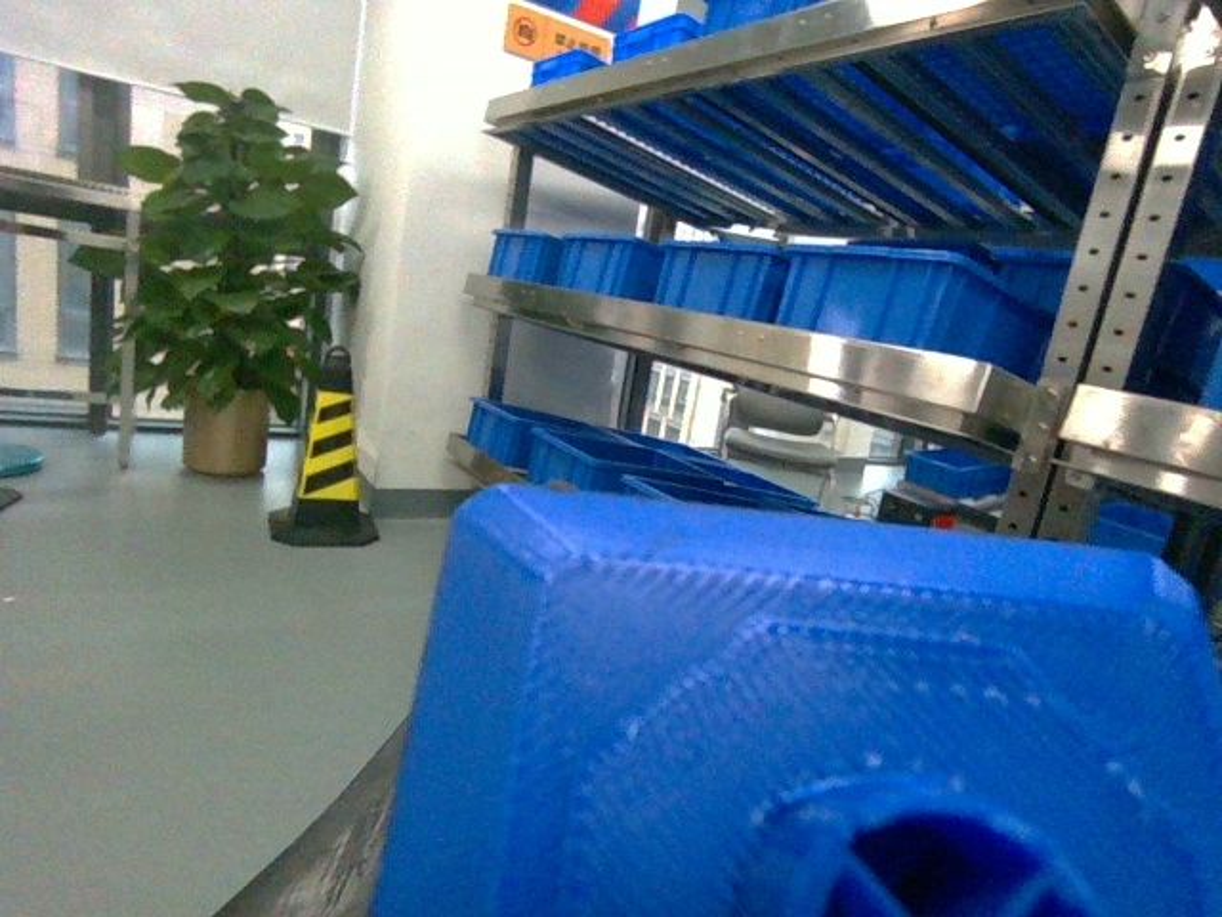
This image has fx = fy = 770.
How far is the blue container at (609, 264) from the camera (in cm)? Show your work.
Real span ≈ 14.7 cm
Endpoints: (605, 295), (614, 236)
Span in pixels = √((614 - 605)² + (295 - 236)²) = 60 px
Distance = focal length · real span / span in pixels = 770 · 14.7 / 60 = 188.7 cm
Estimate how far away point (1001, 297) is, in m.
1.21
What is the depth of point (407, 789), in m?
0.08
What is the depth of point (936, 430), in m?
1.19
